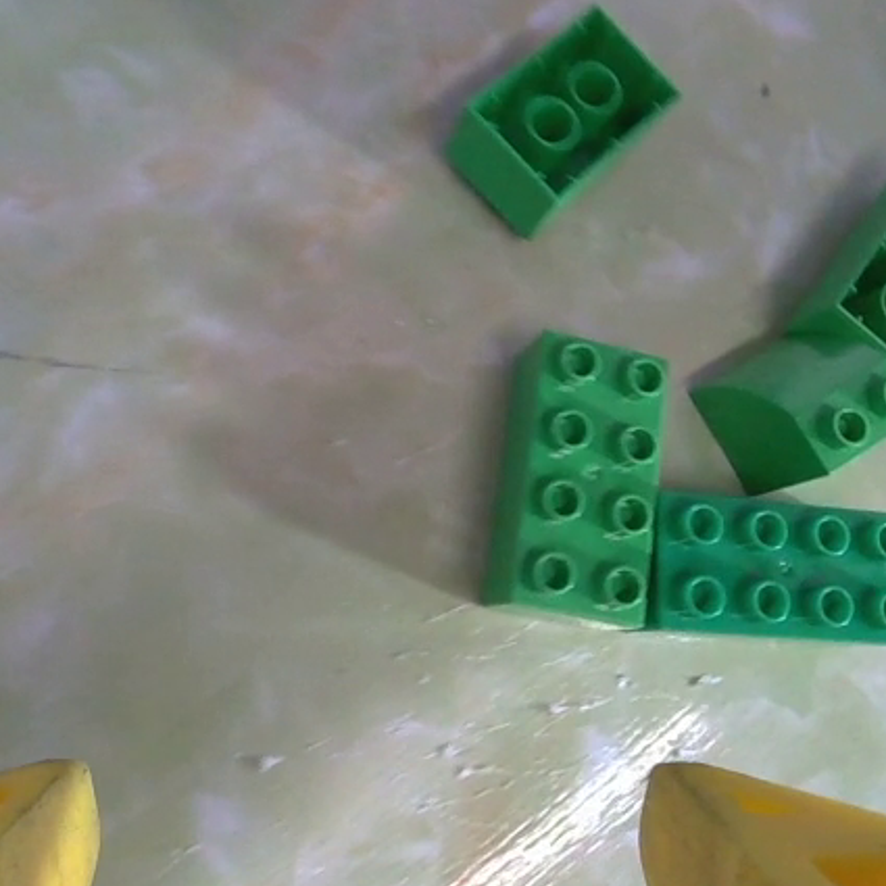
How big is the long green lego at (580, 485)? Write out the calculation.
True size ~ 6.3 cm
Edges: (562, 614), (600, 344)
Size in the image = sqrt((600 - 562)**2 + (614 - 344)**2) = 273 px
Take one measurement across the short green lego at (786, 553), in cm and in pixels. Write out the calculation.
True size ~ 3.0 cm
Edges: (780, 637), (790, 506)
Size in the image = sqrt((790 - 780)**2 + (637 - 506)**2) = 131 px
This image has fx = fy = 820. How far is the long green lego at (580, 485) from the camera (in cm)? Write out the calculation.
Distance from the camera = focal length * true size / size in the image = 820 * 6.3 / 273 = 18.9 cm
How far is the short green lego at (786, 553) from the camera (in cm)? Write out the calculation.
Distance from the camera = focal length * true size / size in the image = 820 * 3.0 / 131 = 18.8 cm
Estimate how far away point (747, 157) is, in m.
0.229
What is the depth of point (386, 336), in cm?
20.0
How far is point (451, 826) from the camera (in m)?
0.183
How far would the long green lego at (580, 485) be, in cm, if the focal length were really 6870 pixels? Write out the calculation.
Distance from the camera = focal length * true size / size in the image = 6870 * 6.3 / 273 = 158.5 cm
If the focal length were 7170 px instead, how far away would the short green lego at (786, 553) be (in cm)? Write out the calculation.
Distance from the camera = focal length * true size / size in the image = 7170 * 3.0 / 131 = 164.2 cm
